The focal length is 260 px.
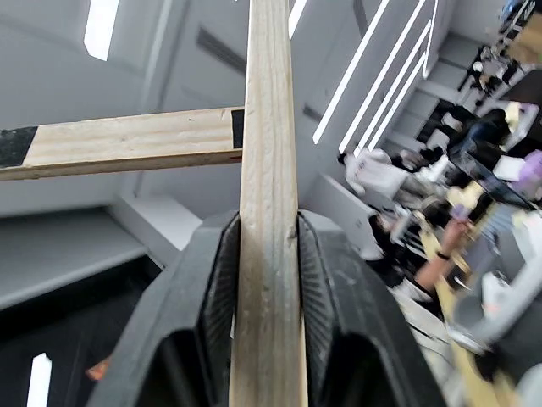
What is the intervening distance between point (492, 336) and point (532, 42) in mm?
1083

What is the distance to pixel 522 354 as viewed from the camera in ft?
1.427

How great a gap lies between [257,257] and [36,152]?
0.134m

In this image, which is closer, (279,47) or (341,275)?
(341,275)

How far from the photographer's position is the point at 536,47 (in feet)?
2.921

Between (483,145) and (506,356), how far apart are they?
742mm

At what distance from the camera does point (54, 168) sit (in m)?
0.130

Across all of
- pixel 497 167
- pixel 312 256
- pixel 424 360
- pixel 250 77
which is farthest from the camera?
pixel 497 167

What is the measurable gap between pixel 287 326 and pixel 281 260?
0.066 ft

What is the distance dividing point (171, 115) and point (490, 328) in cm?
60.3

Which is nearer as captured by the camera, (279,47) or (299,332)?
(299,332)

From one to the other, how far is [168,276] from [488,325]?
0.598 meters

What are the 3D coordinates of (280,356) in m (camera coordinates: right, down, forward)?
(0.003, 0.043, 0.077)

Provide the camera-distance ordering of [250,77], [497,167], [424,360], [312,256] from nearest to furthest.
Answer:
[424,360], [312,256], [250,77], [497,167]

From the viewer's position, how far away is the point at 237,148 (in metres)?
0.123

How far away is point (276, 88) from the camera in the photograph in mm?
116

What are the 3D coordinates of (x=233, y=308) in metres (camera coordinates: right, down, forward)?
(-0.012, 0.030, 0.080)

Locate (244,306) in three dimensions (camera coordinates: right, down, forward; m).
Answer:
(-0.008, 0.030, 0.082)

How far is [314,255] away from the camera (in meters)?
0.069

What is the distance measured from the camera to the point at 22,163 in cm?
13.1

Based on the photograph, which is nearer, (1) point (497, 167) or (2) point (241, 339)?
(2) point (241, 339)

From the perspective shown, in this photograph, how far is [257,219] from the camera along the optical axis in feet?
0.303

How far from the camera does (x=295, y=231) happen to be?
0.295 ft
